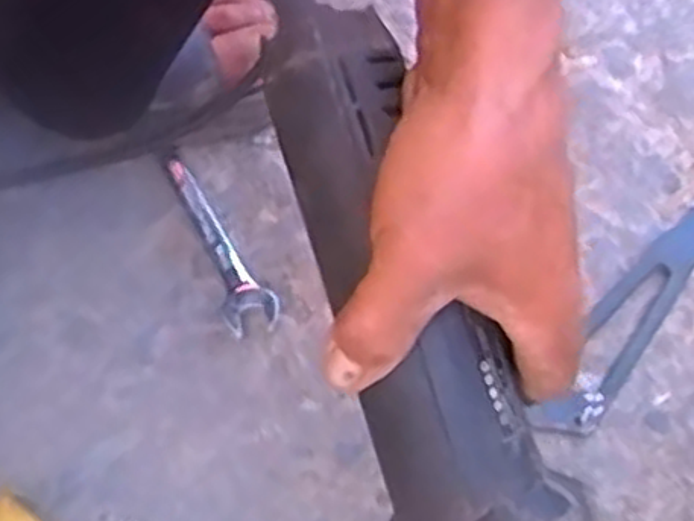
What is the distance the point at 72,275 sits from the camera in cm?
50.7

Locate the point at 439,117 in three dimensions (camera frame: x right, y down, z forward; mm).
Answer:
(30, -46, 317)

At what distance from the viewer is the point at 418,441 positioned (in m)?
0.353

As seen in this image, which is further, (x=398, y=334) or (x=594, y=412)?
(x=594, y=412)

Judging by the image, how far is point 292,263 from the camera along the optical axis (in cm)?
52.9

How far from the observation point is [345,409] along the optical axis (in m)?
0.504

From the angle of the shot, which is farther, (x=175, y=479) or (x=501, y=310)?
(x=175, y=479)

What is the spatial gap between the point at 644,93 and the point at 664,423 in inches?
7.36

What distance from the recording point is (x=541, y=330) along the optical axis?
1.140 feet

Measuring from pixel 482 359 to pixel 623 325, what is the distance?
0.634 feet

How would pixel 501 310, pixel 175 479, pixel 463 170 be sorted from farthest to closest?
pixel 175 479
pixel 501 310
pixel 463 170

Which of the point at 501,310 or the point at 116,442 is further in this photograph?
the point at 116,442

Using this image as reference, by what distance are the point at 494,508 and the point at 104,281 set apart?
254mm

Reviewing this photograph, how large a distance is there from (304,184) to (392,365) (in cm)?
7.6

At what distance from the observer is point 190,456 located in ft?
1.604

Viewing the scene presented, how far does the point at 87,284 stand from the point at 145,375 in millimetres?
58

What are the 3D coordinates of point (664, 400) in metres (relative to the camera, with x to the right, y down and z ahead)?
(0.162, 0.071, 0.521)

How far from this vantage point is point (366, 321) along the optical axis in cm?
32.5

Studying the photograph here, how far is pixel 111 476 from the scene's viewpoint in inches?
19.05

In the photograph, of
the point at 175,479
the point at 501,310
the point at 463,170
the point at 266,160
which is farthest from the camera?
the point at 266,160

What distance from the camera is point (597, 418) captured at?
1.694 ft

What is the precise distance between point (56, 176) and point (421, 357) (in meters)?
0.267

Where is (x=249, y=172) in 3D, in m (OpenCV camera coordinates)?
(-0.054, -0.049, 0.542)
